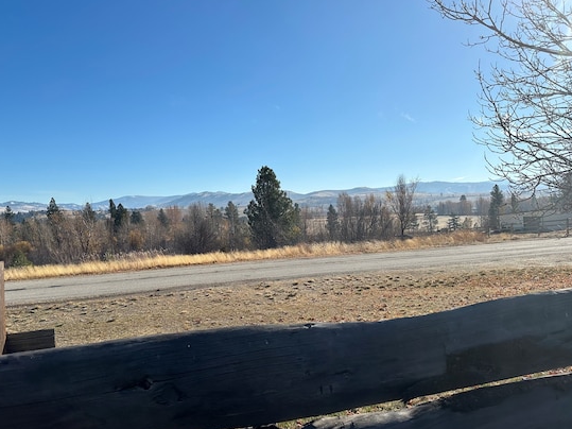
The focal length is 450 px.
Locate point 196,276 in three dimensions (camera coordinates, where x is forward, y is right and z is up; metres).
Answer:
(16.64, -3.30, -2.30)

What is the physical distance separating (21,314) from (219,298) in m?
4.58

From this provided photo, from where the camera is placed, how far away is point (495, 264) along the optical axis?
1554 cm

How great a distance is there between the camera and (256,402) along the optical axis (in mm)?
1806

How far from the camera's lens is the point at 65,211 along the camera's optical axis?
45.7 meters

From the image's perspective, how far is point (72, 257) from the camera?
34.5m

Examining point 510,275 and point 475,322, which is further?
point 510,275

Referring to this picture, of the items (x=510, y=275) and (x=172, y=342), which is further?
(x=510, y=275)

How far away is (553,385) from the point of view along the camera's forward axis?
227 cm

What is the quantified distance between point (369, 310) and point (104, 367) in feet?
23.8

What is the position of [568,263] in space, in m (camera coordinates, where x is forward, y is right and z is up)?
(14.76, 9.08, -1.60)

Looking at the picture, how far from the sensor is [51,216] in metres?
42.2

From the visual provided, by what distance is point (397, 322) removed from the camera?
209 cm

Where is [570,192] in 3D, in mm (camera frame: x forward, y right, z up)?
(4972, 3074, 233)

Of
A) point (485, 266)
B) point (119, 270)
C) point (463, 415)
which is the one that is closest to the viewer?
point (463, 415)

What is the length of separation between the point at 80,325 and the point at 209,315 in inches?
99.0

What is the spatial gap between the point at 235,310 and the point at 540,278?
8.05 metres

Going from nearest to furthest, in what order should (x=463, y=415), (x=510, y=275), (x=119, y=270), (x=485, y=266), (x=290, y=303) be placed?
(x=463, y=415) < (x=290, y=303) < (x=510, y=275) < (x=485, y=266) < (x=119, y=270)

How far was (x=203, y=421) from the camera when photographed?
1.77 m

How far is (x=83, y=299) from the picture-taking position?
1229cm

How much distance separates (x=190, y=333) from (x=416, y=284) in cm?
1120

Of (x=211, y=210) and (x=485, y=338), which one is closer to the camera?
(x=485, y=338)

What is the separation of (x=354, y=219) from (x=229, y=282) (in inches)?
1379
